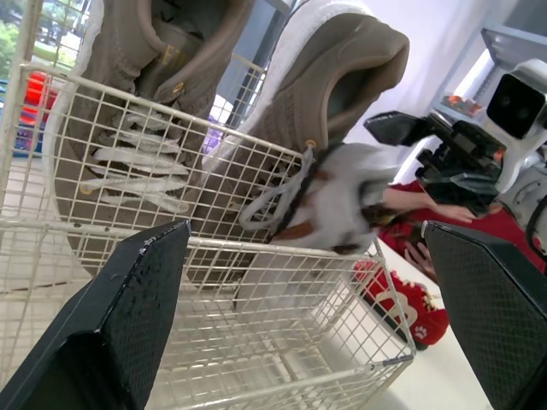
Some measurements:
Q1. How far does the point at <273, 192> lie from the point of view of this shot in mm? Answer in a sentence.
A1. I'd estimate 251 mm.

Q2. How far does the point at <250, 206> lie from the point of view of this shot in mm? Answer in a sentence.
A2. I'd estimate 255 mm.

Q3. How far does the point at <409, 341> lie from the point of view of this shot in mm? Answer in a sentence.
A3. I'd estimate 254 mm.

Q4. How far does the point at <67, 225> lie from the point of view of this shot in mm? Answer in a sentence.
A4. I'd estimate 142 mm.

